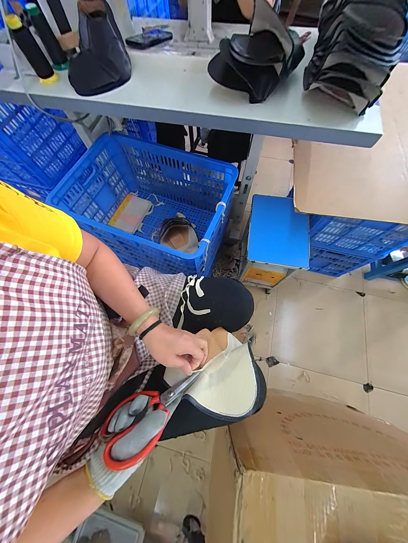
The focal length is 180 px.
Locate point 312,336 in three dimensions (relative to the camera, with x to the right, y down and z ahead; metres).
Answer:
(0.603, 0.362, 0.995)

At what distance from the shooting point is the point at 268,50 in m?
0.475

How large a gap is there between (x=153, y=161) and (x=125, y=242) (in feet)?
1.287

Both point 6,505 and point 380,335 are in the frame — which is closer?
point 6,505

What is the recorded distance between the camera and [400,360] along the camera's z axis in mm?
949

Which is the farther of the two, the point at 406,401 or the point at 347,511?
the point at 406,401

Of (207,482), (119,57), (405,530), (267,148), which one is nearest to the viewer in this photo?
(405,530)

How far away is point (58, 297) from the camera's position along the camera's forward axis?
205mm

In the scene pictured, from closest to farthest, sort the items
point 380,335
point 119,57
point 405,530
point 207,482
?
point 405,530 → point 119,57 → point 207,482 → point 380,335

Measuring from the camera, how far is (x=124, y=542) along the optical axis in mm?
667

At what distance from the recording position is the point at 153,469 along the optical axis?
2.693 ft

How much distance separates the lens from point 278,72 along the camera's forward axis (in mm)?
466

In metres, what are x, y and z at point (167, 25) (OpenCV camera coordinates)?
(-0.136, -0.923, 0.673)

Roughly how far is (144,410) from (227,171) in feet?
2.428

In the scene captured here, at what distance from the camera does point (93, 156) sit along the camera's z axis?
0.747 meters

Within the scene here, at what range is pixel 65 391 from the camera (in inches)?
7.89

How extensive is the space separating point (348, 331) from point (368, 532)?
2.884ft

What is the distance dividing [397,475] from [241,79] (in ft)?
3.161

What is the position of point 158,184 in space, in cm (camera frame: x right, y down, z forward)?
(-23.2, -44.5, 91.6)

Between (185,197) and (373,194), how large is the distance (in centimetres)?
74.2

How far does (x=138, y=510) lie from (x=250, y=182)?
151.2cm

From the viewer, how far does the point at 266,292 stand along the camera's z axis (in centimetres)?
107.0

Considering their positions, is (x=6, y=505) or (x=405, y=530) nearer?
(x=6, y=505)
